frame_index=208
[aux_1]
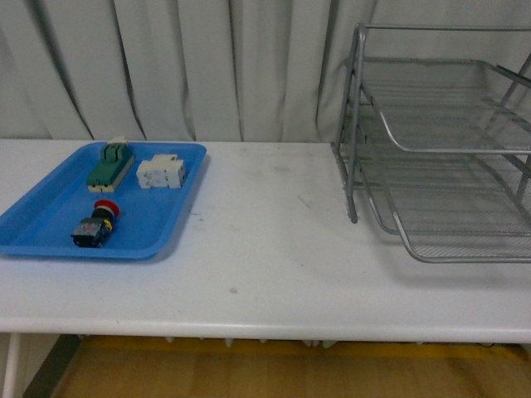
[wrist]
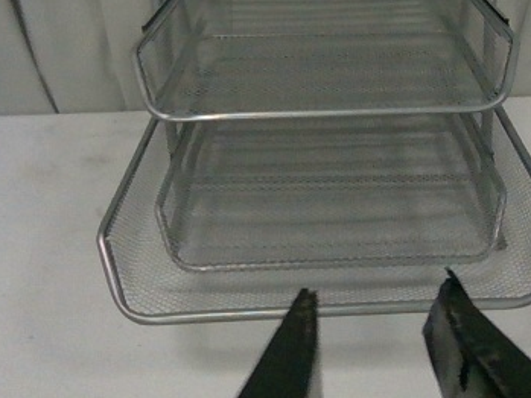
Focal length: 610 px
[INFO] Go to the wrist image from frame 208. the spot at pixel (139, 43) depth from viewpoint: 16.9 inches
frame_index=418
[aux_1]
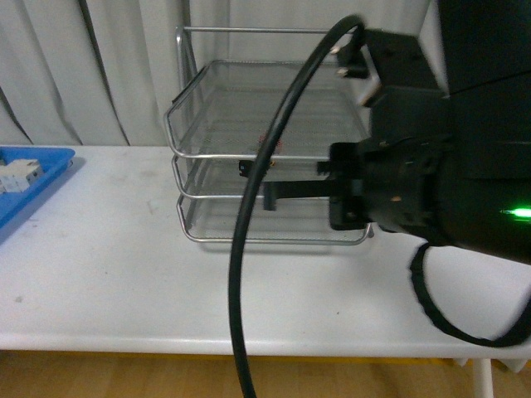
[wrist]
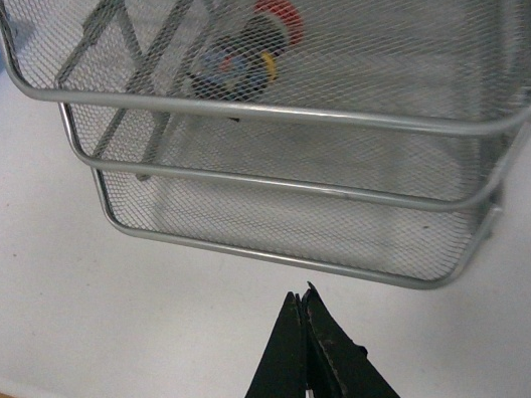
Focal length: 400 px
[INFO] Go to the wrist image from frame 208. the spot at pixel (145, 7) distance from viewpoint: 25.9 inches
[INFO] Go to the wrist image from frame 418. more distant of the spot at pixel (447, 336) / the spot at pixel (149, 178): the spot at pixel (149, 178)
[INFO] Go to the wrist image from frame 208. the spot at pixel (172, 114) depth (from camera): 15.6 inches
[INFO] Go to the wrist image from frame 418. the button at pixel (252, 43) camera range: 8.7 inches
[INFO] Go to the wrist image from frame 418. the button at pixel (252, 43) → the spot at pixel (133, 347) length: 8.7 inches
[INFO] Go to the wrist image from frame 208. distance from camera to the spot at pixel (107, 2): 25.8 inches
